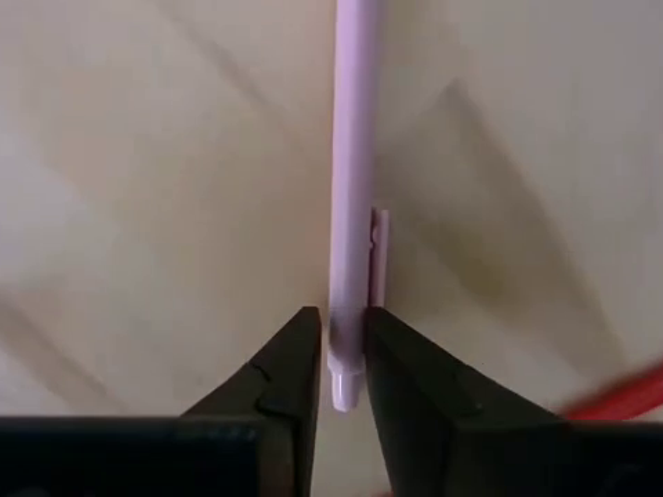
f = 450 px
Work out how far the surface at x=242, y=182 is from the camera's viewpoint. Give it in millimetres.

approx. 98 millimetres

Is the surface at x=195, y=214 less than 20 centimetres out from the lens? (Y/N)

Y

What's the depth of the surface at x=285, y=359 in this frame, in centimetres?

approx. 7.6 centimetres

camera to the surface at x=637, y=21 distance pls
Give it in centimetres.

approx. 9.9 centimetres

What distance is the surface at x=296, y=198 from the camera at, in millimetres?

approx. 100 millimetres

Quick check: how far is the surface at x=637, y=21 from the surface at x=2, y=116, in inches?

approx. 5.4 inches

